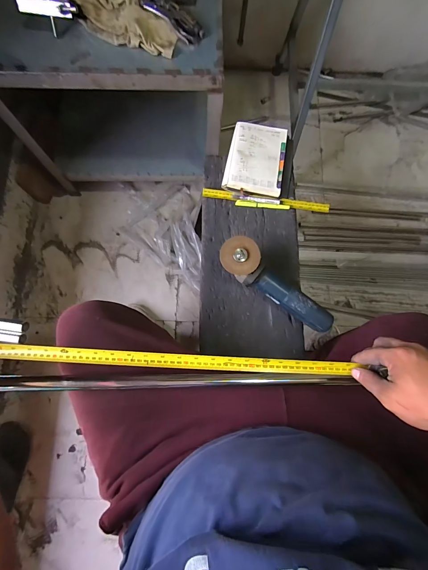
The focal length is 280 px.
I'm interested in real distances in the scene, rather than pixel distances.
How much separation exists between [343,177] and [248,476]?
1246 mm

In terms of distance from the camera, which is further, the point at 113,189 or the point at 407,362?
the point at 113,189

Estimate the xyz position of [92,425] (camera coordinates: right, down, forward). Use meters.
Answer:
(-0.203, 0.235, 0.467)

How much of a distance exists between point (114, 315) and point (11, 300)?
72.8cm

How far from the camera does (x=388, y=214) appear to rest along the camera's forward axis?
1.179 meters

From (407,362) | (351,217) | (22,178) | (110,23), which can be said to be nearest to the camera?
(407,362)

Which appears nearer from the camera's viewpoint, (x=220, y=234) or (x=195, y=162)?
(x=220, y=234)

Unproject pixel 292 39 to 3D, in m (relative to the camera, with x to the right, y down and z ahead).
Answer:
(0.295, -0.922, 1.046)

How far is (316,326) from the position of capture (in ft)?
2.040

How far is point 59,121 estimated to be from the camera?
3.782ft

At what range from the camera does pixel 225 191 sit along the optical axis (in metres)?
0.743

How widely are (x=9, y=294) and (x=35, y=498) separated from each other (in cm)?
69.6

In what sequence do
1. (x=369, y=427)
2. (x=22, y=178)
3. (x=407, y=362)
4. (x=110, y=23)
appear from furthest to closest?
(x=22, y=178) > (x=110, y=23) > (x=369, y=427) > (x=407, y=362)

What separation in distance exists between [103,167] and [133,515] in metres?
1.082

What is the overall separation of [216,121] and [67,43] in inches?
15.00

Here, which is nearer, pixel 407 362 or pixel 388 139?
pixel 407 362

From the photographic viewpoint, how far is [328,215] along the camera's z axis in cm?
117.0

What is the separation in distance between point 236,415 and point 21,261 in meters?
1.025

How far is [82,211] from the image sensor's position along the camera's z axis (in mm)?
1153

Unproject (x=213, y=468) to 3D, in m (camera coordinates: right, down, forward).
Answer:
(0.000, 0.227, 0.344)

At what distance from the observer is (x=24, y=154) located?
1007mm

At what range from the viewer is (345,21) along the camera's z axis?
3.916 ft

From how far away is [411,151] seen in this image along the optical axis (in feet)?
4.092
